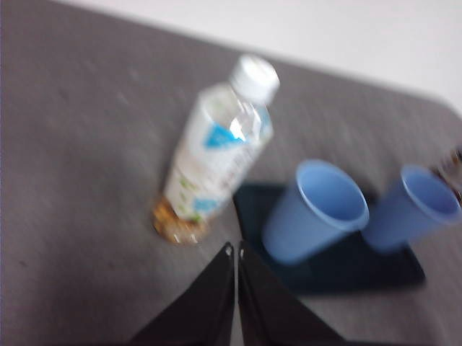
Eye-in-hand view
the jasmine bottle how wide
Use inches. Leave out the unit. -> 2.5
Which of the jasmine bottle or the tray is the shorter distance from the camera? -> jasmine bottle
